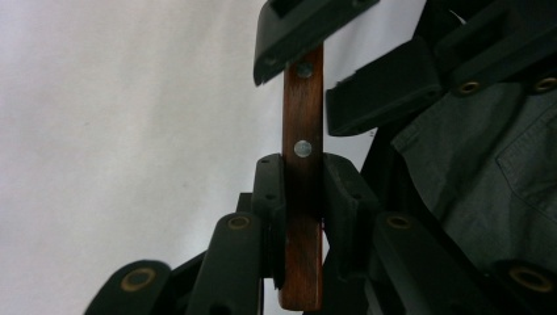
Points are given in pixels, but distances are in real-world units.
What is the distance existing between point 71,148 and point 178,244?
2.83 inches

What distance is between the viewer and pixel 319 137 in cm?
8.8

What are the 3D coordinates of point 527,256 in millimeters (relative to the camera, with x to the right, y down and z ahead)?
(190, 75, 216)

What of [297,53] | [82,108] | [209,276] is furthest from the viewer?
[82,108]

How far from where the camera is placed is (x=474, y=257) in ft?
0.737

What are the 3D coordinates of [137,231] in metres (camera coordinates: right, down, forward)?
(-0.074, 0.039, 0.149)

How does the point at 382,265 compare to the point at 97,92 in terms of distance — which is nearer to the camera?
the point at 382,265

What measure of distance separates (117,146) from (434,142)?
22.4 centimetres

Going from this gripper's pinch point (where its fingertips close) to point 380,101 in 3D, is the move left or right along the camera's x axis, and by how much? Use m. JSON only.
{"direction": "right", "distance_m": 0.027}

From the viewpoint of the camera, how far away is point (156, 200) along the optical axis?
149mm

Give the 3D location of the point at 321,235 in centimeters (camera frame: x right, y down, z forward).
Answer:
(1.3, 2.4, 8.9)

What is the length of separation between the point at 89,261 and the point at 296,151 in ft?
0.429

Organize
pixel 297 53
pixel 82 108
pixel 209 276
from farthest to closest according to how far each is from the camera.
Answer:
pixel 82 108 → pixel 297 53 → pixel 209 276

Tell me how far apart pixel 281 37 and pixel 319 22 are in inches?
0.41

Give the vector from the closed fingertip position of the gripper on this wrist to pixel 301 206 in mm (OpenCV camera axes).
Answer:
(-2, 8, -25)

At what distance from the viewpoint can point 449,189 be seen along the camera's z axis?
231 mm

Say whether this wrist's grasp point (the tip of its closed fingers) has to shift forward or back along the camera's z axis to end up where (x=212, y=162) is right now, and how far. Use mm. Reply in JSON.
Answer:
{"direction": "forward", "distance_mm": 38}

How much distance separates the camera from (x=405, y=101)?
0.315 feet

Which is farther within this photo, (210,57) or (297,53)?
(210,57)

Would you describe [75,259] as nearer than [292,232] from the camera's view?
No

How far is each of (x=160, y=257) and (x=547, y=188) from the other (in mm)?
273

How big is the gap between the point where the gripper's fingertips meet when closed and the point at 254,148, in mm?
48

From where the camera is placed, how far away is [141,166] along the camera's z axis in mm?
146

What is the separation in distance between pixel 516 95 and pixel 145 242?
0.286 metres

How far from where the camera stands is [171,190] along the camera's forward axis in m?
0.150

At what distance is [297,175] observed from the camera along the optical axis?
0.087m

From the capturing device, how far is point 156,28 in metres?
0.142
